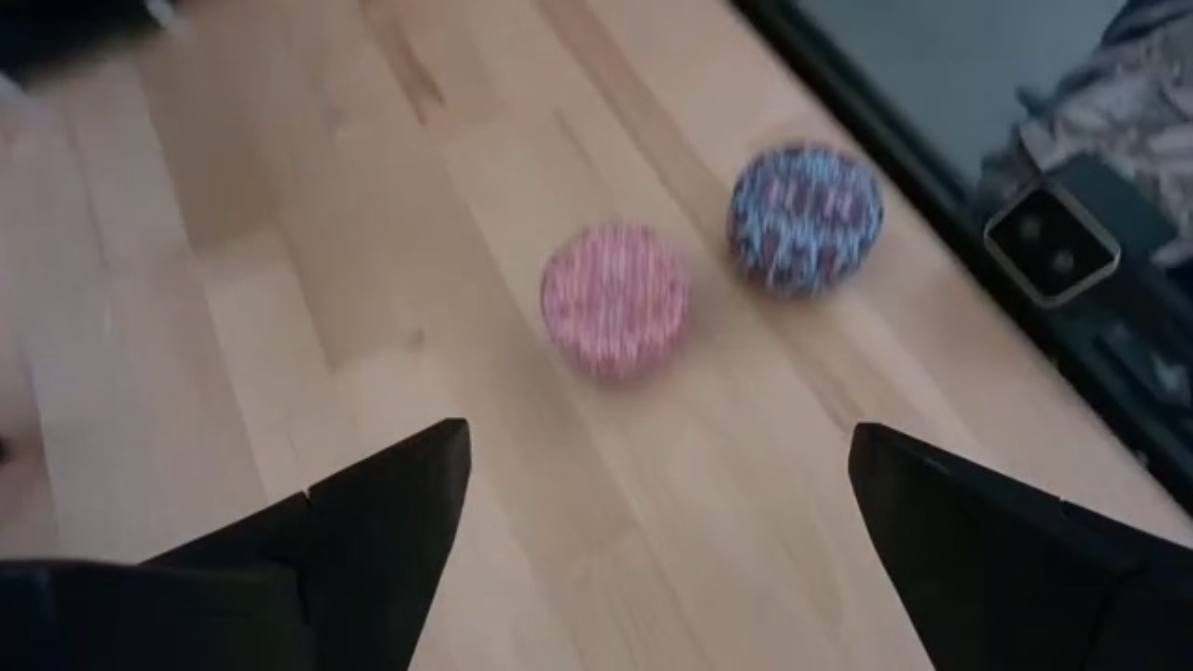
Input: the purple holder at <804, 217> how wide
Tell me briefly.
Output: I'd estimate 6.2 centimeters.
Input: For a two-finger grasp, how wide is the pink holder at <616, 302>? Tell me briefly.
Output: The pink holder at <616, 302>: about 6.1 centimeters.
Input: Could you work out the distance between the pink holder at <616, 302> and the purple holder at <804, 217>? Tell me briefly.
Output: They're about 8.5 centimeters apart.
